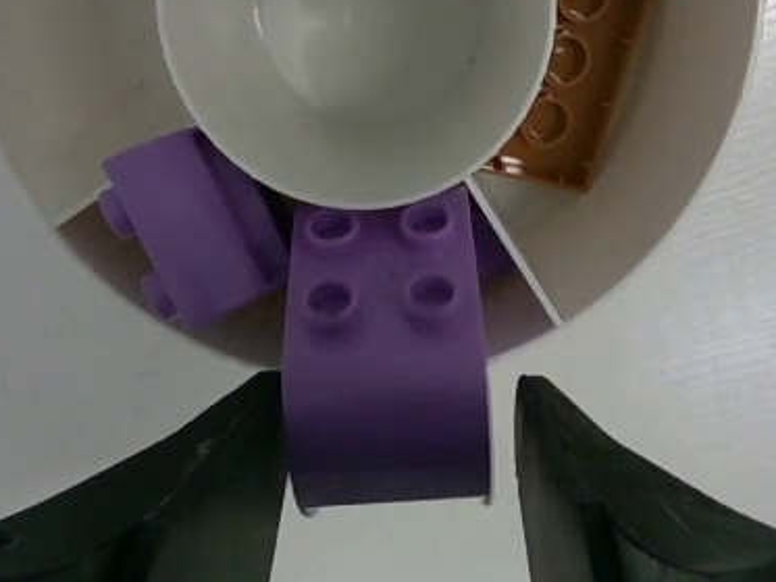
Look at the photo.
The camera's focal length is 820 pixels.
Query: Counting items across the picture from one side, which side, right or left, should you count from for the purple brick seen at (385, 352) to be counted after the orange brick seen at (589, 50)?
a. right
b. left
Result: a. right
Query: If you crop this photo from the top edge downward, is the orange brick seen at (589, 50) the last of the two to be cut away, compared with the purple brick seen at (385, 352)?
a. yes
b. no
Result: b. no
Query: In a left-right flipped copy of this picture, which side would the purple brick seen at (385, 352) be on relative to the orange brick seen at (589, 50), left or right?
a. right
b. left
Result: a. right
